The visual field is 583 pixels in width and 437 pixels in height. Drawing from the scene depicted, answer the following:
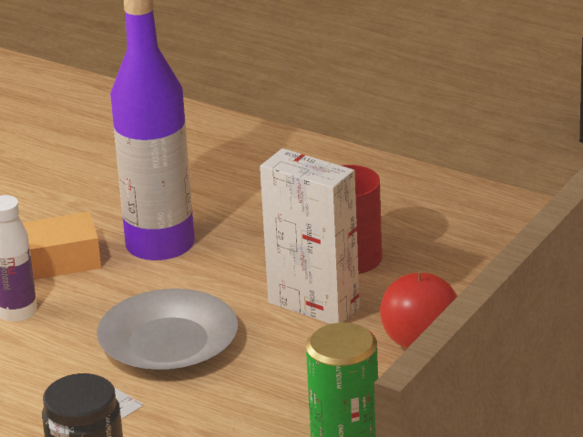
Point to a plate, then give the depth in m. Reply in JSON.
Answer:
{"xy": [167, 329], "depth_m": 2.362}

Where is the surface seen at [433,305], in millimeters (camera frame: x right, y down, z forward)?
(140, 86, 2272)

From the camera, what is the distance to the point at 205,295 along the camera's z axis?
2.386 metres

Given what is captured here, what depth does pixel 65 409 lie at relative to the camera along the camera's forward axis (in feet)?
6.791

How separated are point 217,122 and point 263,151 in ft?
0.300

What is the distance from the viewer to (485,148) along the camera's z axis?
4.500m

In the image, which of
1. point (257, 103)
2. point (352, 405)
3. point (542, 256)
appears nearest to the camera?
point (542, 256)

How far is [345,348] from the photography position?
211.5 centimetres

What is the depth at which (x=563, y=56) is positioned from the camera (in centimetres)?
480.5

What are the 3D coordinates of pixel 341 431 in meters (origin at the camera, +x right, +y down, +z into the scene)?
(0.046, 0.198, 2.141)

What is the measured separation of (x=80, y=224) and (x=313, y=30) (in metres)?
2.530

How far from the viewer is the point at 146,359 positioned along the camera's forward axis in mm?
2319

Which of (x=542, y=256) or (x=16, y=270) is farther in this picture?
(x=16, y=270)

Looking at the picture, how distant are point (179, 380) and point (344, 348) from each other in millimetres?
242

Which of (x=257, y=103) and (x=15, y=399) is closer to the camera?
(x=15, y=399)

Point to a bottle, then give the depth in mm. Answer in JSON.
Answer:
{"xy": [151, 145], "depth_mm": 2404}

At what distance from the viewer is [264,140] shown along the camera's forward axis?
2.688 m

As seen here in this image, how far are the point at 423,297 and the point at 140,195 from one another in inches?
13.71

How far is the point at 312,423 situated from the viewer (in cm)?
215.9
